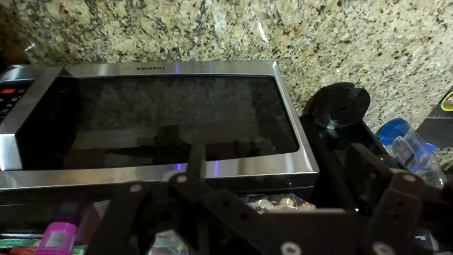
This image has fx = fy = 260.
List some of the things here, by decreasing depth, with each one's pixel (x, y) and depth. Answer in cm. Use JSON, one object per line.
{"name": "clear plastic bottle", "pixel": [399, 139], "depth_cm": 67.8}
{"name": "black round disc", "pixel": [340, 104], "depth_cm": 59.4}
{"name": "silver microwave", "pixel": [87, 124], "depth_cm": 36.8}
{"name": "clear plastic bag", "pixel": [290, 202], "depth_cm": 32.8}
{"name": "pink plastic bottle", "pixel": [58, 238], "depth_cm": 31.8}

